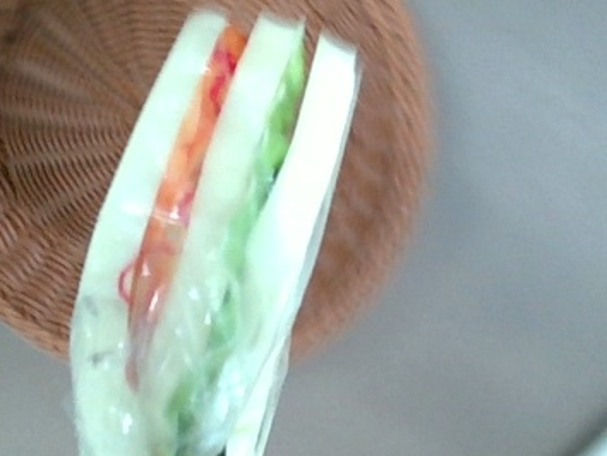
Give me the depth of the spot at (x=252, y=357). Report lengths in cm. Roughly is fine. 13 centimetres
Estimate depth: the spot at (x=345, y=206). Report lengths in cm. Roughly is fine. 40 centimetres
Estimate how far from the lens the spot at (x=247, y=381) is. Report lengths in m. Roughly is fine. 0.13 metres
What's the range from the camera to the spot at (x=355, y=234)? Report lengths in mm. 390 millimetres
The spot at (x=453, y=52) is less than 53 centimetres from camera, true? yep
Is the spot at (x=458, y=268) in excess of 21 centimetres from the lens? yep
